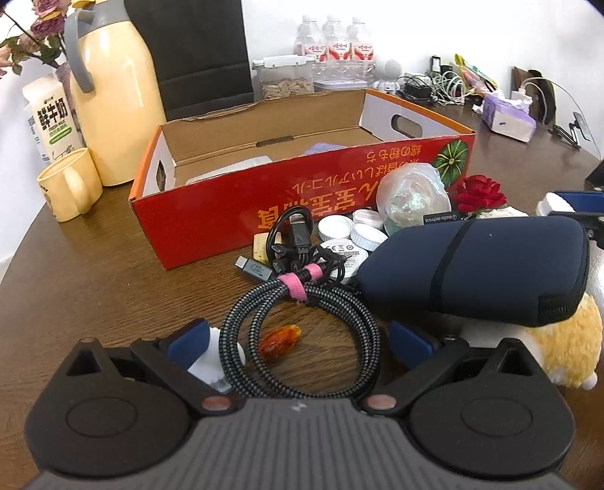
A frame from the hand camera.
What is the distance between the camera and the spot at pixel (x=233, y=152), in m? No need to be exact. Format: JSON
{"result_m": 0.39}
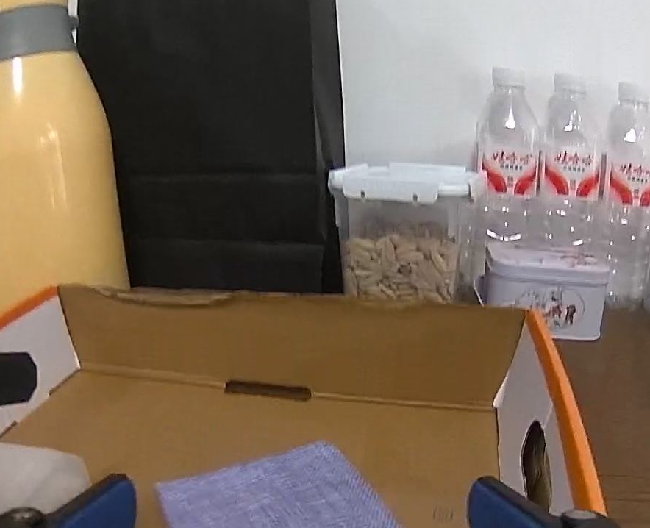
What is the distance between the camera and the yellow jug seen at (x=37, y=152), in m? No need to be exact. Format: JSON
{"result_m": 0.38}
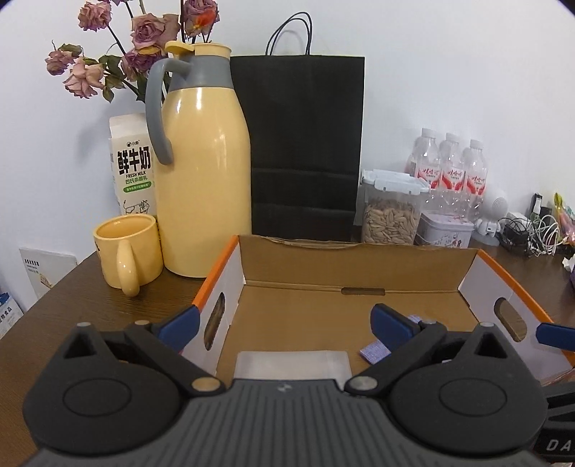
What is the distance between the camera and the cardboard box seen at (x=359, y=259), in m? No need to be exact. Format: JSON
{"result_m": 0.32}
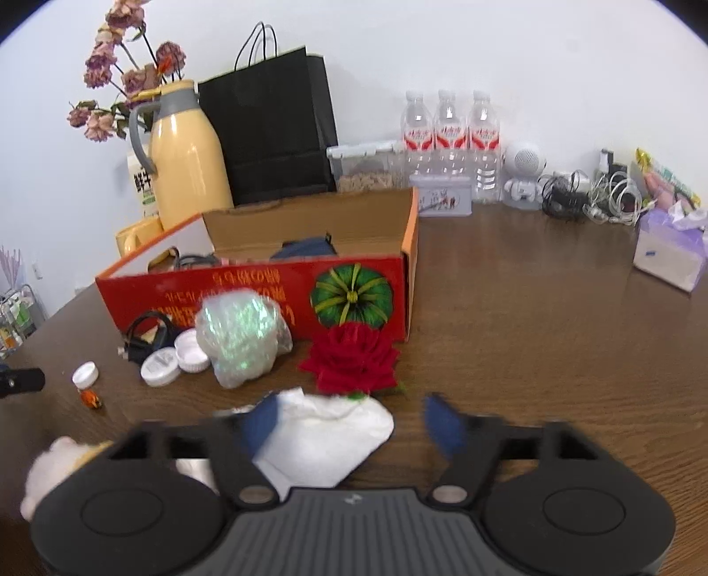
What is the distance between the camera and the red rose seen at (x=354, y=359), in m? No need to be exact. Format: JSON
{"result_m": 0.19}
